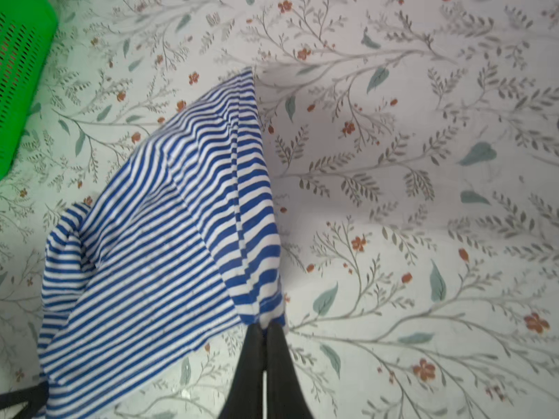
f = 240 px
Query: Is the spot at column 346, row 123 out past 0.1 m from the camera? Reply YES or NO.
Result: YES
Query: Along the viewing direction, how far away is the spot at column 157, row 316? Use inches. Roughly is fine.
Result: Maybe 9 in.
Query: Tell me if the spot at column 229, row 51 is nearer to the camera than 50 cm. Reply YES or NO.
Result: YES
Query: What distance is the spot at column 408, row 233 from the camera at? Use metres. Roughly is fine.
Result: It's roughly 0.23 m from the lens.
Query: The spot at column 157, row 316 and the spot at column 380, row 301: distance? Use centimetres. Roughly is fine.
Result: The distance is about 22 cm.
